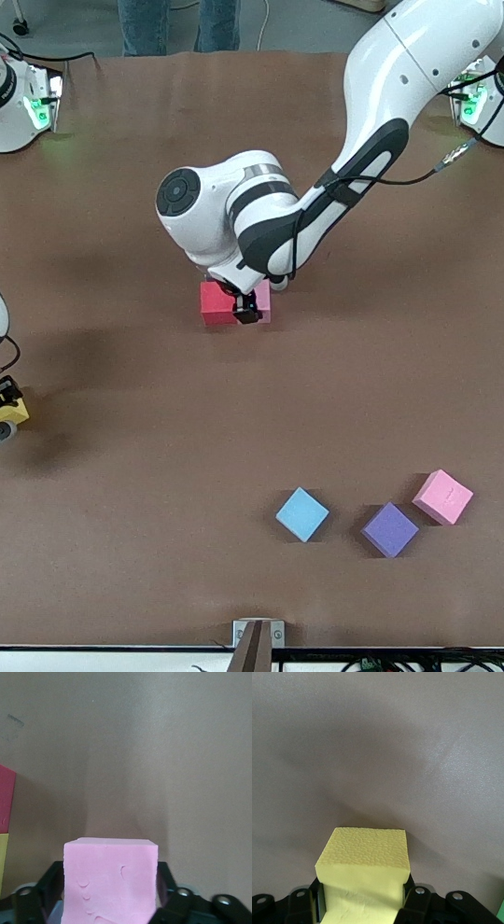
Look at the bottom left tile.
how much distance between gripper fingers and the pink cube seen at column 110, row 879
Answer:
3.7 cm
